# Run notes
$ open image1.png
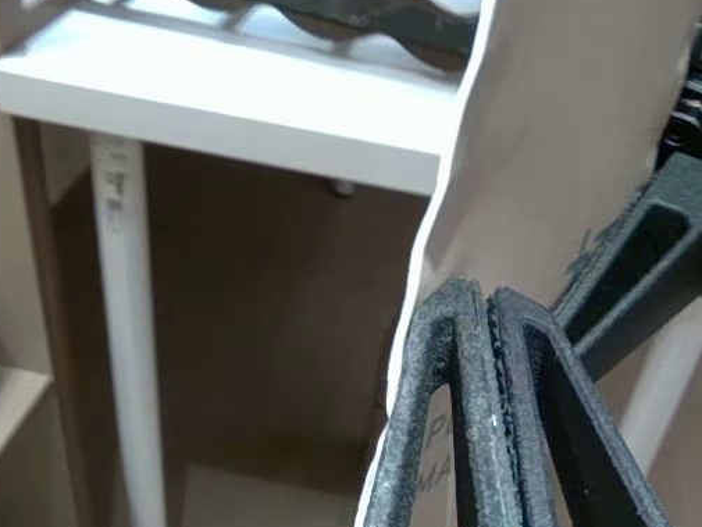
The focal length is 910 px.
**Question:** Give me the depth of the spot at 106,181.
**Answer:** The distance between the lens and the spot at 106,181 is 71.4 centimetres.

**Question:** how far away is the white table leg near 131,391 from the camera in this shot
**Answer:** The white table leg near 131,391 is at a depth of 83.5 centimetres.

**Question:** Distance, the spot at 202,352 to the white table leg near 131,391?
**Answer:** The real-world distance between the spot at 202,352 and the white table leg near 131,391 is approximately 61.8 centimetres.

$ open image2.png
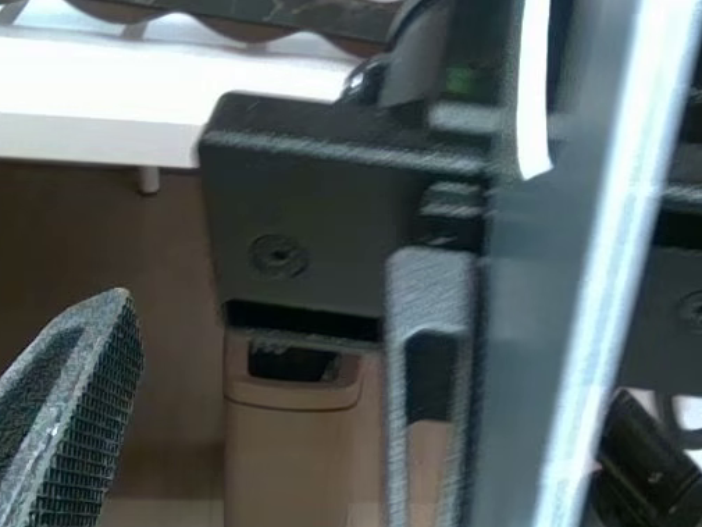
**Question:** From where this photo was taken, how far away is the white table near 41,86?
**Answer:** From where the picture was taken, the white table near 41,86 is about 60.4 centimetres away.

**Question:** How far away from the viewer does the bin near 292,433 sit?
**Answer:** The depth of the bin near 292,433 is 102.6 centimetres.

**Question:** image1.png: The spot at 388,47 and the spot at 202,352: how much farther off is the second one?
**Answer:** Relative to the spot at 388,47, the spot at 202,352 is further back by 75.0 centimetres.

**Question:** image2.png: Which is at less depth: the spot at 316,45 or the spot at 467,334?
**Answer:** The spot at 316,45 and the spot at 467,334 differ in depth, and the closer of them is the spot at 467,334.

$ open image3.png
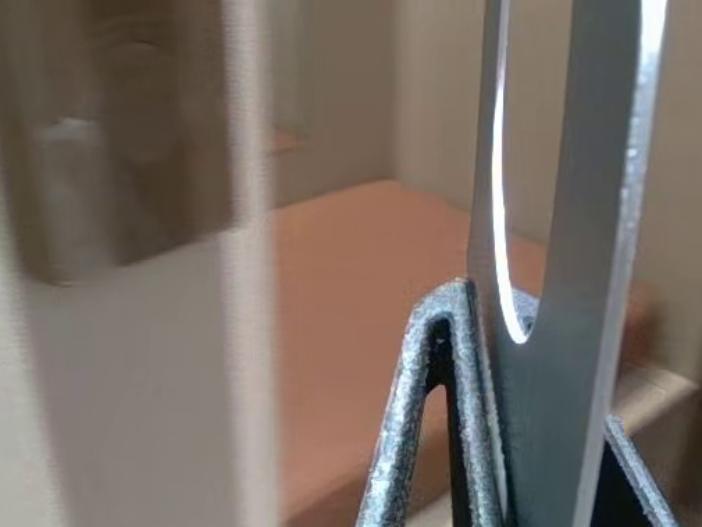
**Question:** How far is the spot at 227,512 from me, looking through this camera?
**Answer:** The spot at 227,512 sits 39.3 centimetres from the camera.

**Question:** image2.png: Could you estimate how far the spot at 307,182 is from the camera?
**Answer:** The distance from the camera to the spot at 307,182 is 18.4 centimetres.

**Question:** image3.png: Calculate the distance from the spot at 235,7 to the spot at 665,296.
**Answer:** The actual distance between the spot at 235,7 and the spot at 665,296 is close to 77.9 centimetres.

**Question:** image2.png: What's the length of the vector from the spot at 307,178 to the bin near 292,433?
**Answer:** As the crow flies, the spot at 307,178 to the bin near 292,433 is 87.0 centimetres.

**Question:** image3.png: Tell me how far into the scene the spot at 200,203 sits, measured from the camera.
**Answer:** Looking through the camera, the spot at 200,203 is about 30.0 centimetres away.

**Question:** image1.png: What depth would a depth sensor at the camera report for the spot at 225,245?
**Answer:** The spot at 225,245 has a depth from the camera of 169.3 centimetres.

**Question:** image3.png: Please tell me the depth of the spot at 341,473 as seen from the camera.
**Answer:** Relative to the camera, the spot at 341,473 sits at a depth of 68.6 centimetres.

